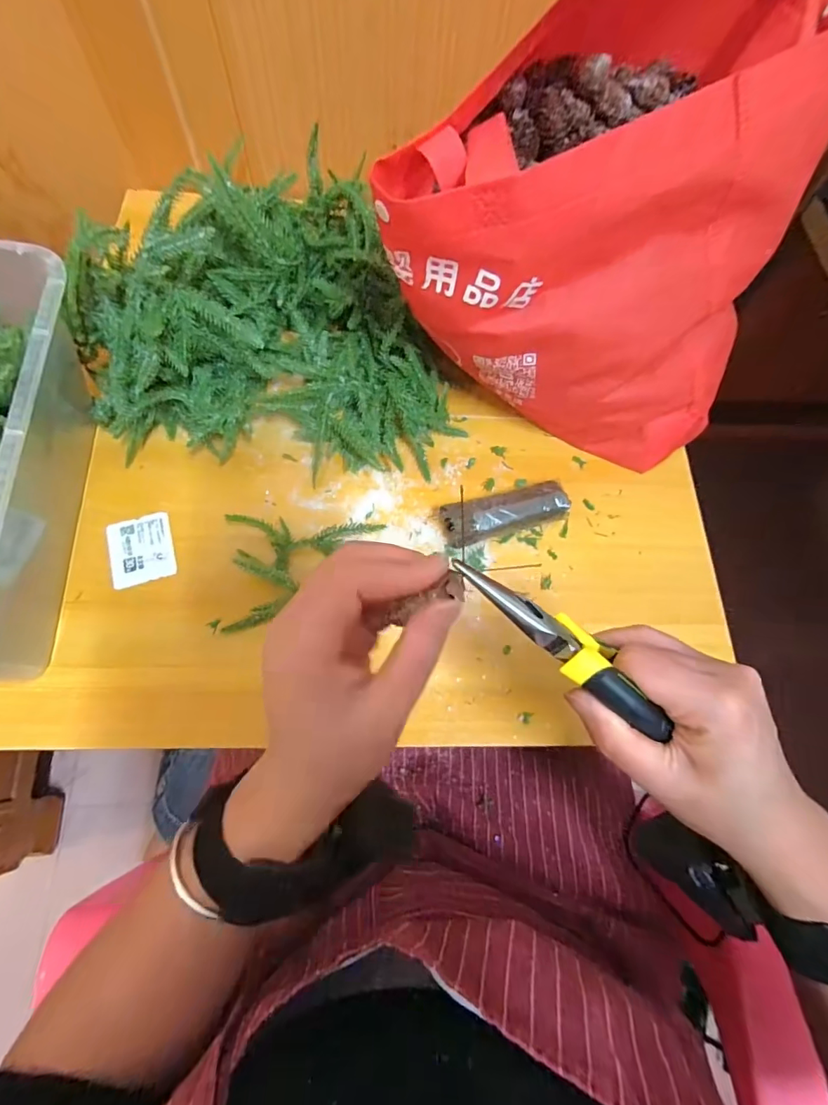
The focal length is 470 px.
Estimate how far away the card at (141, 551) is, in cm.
39.1
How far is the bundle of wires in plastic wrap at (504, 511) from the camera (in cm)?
40.7
